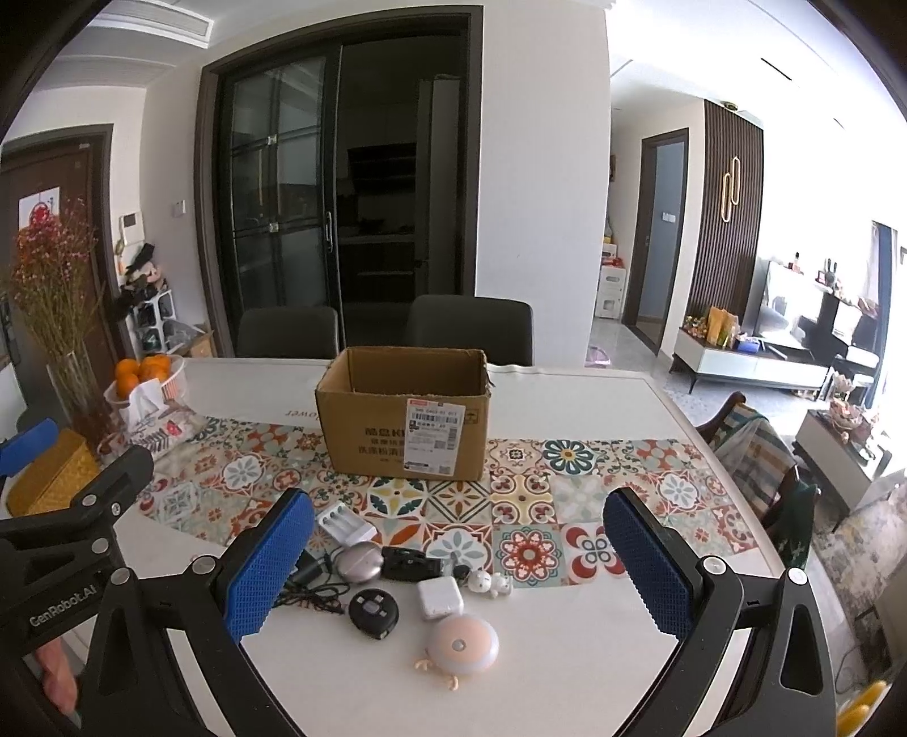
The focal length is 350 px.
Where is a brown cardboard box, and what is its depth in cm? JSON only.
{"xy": [376, 397], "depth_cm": 44.8}
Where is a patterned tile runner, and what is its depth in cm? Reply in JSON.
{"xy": [530, 520], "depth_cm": 45.8}
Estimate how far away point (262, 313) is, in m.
0.940
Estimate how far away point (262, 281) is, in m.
1.748
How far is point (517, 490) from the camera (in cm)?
51.1
